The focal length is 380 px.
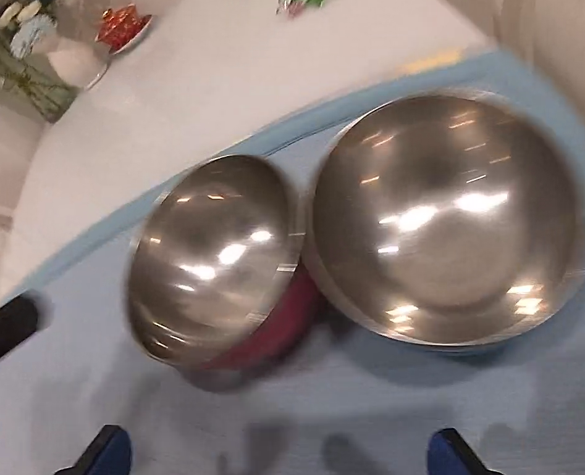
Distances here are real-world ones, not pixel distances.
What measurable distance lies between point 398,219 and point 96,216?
34.6 centimetres

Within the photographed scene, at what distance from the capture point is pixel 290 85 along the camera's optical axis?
12.83 inches

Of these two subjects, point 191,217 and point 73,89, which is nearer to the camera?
point 191,217

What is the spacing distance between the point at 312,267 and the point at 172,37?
574mm

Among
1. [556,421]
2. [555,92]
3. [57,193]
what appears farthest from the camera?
[57,193]

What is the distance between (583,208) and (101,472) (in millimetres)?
179

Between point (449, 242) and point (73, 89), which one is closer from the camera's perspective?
point (449, 242)

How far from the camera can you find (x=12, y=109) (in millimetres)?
679

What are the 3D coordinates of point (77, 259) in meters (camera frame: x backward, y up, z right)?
(-0.359, -0.013, -0.227)

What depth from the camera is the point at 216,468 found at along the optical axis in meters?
0.190

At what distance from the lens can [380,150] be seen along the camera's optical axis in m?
0.173

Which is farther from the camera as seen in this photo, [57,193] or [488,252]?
[57,193]

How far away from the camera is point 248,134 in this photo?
0.318m

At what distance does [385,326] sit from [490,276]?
0.062 m

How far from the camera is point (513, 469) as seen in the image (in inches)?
4.91

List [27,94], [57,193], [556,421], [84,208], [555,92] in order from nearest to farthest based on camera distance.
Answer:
[556,421]
[555,92]
[84,208]
[57,193]
[27,94]

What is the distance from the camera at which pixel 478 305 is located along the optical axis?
0.494ft

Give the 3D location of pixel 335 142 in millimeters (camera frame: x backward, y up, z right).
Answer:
(-172, 44, 20)

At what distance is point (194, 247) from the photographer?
22.8 centimetres

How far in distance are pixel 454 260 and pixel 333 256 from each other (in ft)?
0.194

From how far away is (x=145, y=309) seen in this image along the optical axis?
0.200m

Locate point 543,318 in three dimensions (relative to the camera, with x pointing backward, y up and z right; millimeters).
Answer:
(-103, -21, 82)

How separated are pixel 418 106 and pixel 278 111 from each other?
0.173 meters
